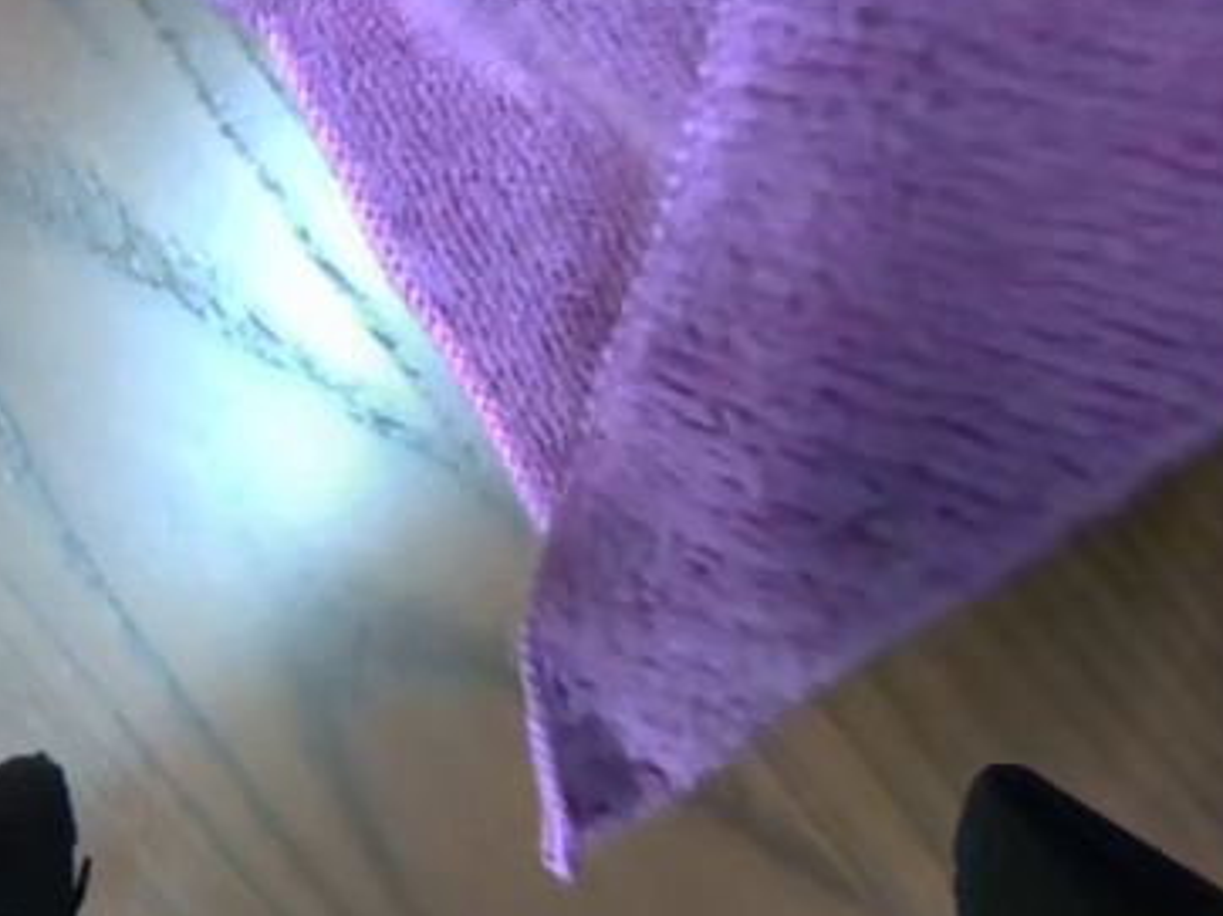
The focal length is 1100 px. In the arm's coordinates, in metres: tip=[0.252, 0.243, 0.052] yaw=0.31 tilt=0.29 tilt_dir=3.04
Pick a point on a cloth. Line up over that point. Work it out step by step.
Cloth: at (900, 163)
Going straight down, the gripper lands at: (627, 558)
Error right in the picture ~ 0.028 m
Error up in the picture ~ 0.056 m
Picture right, in the arm's axes = (cos(yaw), sin(yaw)) = (cos(0.31), sin(0.31)) = (0.952, 0.305)
Picture up, in the arm's axes = (-sin(yaw), cos(yaw)) = (-0.305, 0.952)
Move = error right * picture right + error up * picture up = 0.028 * (0.952, 0.305) + 0.056 * (-0.305, 0.952) = (0.010, 0.062) m
New position = tip + move = (0.252, 0.243) + (0.010, 0.062) = (0.262, 0.305) m
Length of the move = sqrt(0.010**2 + 0.062**2) = 0.063 m
Lined up before the move (within 0.02 m)? 0.063 >= 0.02, so no
